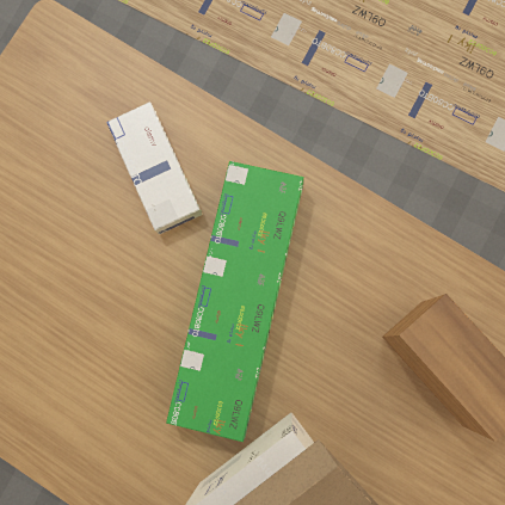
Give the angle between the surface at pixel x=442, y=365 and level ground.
roughly 0 deg
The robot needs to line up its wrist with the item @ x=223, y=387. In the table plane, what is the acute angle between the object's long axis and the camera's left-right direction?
roughly 77 deg
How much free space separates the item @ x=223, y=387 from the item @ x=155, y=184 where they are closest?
roughly 1.5 centimetres
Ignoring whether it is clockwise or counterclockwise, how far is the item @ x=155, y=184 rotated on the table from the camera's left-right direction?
roughly 65 deg
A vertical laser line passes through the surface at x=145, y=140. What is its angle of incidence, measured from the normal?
roughly 0 deg
